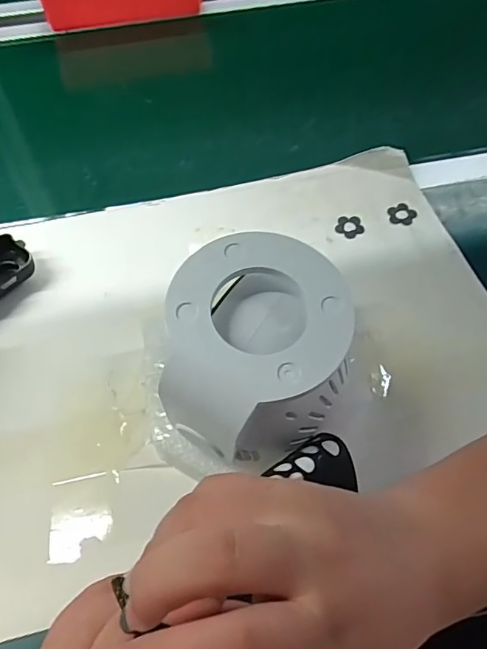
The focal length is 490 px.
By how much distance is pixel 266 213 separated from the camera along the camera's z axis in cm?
47.4

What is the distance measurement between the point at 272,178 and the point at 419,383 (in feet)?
0.879

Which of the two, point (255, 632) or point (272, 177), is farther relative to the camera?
point (272, 177)

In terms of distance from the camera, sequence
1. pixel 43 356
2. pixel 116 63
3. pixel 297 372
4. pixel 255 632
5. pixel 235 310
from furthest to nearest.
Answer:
pixel 116 63 → pixel 43 356 → pixel 235 310 → pixel 297 372 → pixel 255 632

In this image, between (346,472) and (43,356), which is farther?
(43,356)

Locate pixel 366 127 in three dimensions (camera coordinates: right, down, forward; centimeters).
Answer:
(14.0, -22.4, 55.3)

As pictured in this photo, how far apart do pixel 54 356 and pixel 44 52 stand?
57.4 centimetres

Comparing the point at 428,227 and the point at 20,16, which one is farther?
the point at 20,16

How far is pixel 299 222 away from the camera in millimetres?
466

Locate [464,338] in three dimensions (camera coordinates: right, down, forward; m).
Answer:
(0.173, 0.011, 0.380)

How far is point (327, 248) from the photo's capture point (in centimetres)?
45.0

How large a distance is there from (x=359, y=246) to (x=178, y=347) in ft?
0.860

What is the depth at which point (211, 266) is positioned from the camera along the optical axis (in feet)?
0.822

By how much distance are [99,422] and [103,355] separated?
56 mm

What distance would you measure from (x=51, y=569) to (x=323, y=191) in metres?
0.399

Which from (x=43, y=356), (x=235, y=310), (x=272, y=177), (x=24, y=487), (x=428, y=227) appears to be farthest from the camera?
(x=272, y=177)

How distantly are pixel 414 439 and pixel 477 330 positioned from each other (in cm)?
10.8

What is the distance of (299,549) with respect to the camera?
0.489 ft

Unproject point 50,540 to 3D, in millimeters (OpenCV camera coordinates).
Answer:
(-123, 138, 311)

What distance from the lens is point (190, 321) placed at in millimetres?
238

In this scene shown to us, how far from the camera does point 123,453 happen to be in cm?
33.9

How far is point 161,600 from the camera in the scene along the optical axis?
0.451 feet

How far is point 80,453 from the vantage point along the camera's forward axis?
341 mm
